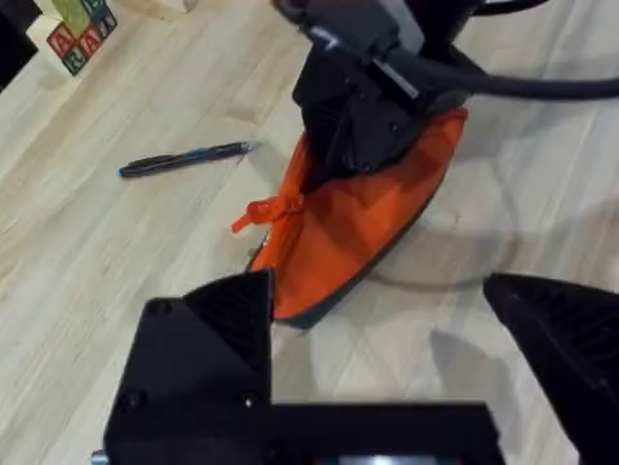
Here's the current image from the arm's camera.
In the real scene, pixel <431, 261> and pixel <167, 78> are separated by 0.347 m, point to point.
Along the camera's viewing axis, pixel <0, 262> is 0.443 m out.
Along the camera's viewing axis, pixel <339, 186> is 0.364 m out.
Relative to the camera, pixel <511, 390> sits at a depth of 0.370 m.
Pixel <406, 221> lies at roughly 0.390 m from the camera.
Relative to the camera, pixel <167, 78> sits at a depth of 0.519 m.
The camera is separated from pixel <431, 261> by 0.415 m.
